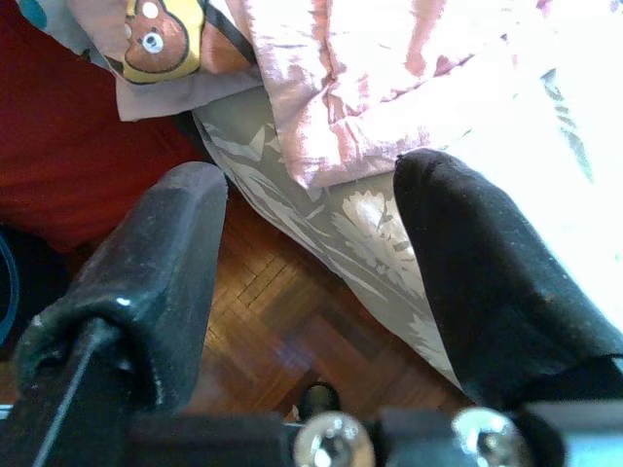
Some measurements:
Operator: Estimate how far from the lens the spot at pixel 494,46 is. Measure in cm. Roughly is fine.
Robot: 30 centimeters
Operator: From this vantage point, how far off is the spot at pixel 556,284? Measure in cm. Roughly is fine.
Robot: 6 centimeters
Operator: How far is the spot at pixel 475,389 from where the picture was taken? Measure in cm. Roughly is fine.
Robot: 7 centimeters
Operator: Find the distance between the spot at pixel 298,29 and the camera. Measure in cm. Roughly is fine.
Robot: 28 centimeters
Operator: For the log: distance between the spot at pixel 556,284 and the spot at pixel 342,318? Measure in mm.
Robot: 662 millimeters
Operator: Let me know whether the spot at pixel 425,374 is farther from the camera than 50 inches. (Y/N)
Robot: N
